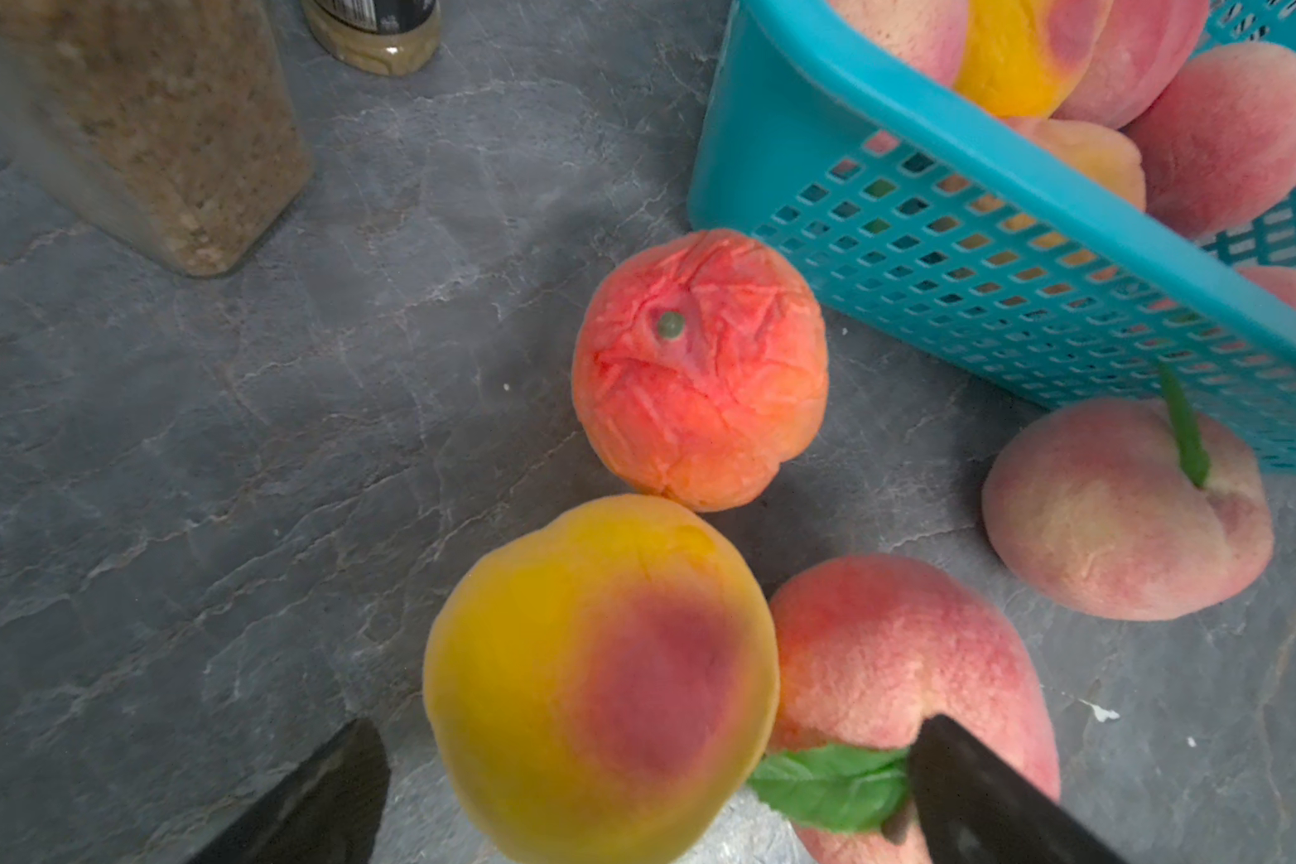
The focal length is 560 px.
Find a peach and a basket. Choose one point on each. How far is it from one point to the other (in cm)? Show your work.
Peach: at (599, 650), depth ≈ 9.9 cm
Basket: at (1062, 305), depth ≈ 16.4 cm
Difference across the image ≈ 14.9 cm
Depth difference = 16.4 − 9.9 = 6.5 cm
Distance = √(difference across the image² + depth difference²) = √(14.9² + 6.5²) = 16.3 cm
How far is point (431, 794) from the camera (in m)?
0.143
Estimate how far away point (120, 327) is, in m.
0.142
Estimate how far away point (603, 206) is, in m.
0.199
